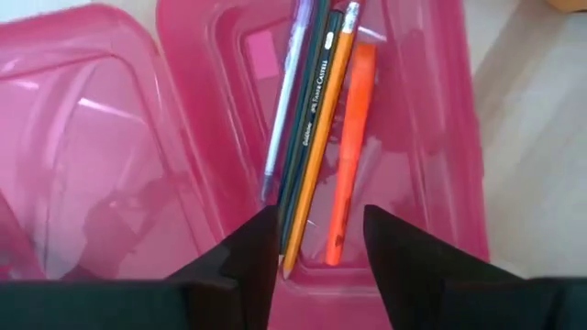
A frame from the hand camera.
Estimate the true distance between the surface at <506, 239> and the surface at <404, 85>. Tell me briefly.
That's roughly 4.6 inches.
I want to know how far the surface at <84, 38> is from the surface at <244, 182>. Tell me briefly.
They're about 5.7 inches apart.
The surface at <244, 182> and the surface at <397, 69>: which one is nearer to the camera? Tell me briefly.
Closer: the surface at <397, 69>
